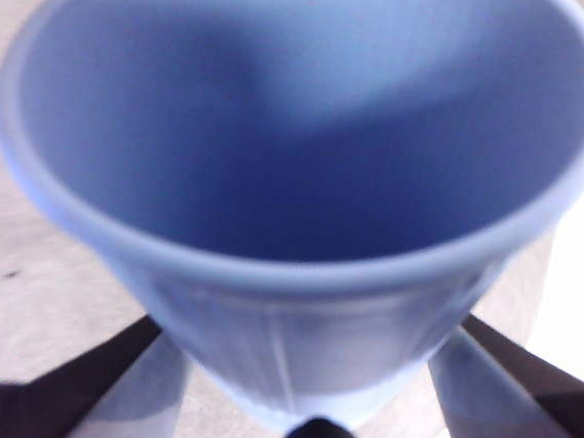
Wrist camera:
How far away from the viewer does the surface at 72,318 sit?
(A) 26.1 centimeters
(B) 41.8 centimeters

A

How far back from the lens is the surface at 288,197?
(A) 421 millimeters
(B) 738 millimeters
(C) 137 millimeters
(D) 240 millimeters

C

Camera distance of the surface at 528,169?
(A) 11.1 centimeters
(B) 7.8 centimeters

B

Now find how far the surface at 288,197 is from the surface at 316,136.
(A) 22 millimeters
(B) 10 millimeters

A

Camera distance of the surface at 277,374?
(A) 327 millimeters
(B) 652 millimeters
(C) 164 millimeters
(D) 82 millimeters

D

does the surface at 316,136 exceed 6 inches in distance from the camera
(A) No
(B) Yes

A

